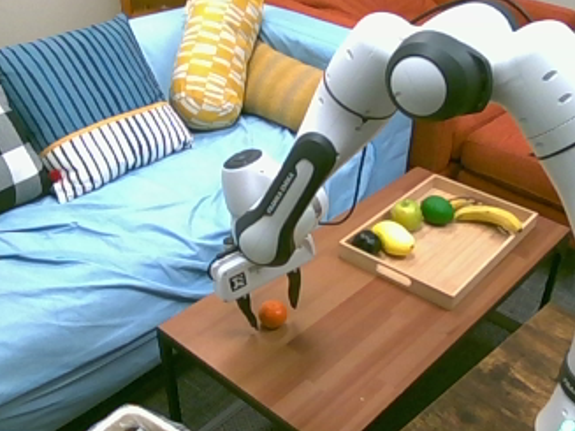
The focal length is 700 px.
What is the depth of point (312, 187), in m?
0.974
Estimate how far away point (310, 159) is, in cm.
95.5
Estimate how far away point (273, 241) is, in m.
1.038
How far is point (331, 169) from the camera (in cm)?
96.0
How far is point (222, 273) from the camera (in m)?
1.198
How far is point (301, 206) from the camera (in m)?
0.996
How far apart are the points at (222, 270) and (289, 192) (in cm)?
26.3
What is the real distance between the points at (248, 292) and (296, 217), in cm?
29.3
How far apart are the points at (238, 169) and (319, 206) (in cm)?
14.2
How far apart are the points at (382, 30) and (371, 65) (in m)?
0.044
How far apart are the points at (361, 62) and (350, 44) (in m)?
0.032
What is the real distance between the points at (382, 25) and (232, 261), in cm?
50.4
